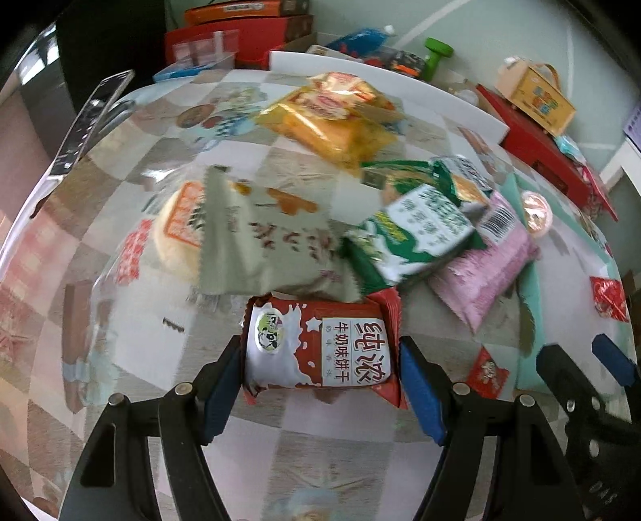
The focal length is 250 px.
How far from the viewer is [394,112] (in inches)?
8.75

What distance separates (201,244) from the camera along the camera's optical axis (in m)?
0.096

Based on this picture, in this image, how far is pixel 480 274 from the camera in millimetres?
128

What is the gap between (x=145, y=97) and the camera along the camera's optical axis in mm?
257

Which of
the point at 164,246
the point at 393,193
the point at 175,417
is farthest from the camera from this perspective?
the point at 393,193

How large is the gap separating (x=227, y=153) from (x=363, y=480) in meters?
0.254

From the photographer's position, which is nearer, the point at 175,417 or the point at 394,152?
the point at 175,417

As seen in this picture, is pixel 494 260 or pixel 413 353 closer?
pixel 413 353

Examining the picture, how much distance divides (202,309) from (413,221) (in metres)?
0.128

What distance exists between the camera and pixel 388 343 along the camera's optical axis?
4.28 inches

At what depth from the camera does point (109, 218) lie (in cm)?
14.4

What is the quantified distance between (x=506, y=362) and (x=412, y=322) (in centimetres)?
8.9

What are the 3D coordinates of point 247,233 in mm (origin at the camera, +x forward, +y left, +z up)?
(105, 32, 12)

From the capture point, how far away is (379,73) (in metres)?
0.289

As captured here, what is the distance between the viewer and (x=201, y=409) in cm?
6.2

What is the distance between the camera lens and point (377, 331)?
0.111 metres

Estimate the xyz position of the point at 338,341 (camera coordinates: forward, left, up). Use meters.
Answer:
(0.106, -0.008, -0.036)

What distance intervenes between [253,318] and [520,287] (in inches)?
8.23

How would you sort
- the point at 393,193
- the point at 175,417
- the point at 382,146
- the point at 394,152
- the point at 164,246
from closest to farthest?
the point at 175,417
the point at 164,246
the point at 393,193
the point at 382,146
the point at 394,152

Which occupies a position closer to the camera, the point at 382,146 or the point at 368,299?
the point at 368,299

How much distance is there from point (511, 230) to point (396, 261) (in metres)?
0.097

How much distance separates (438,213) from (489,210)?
0.213ft

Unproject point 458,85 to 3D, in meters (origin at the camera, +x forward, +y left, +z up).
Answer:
(0.359, -0.283, 0.367)
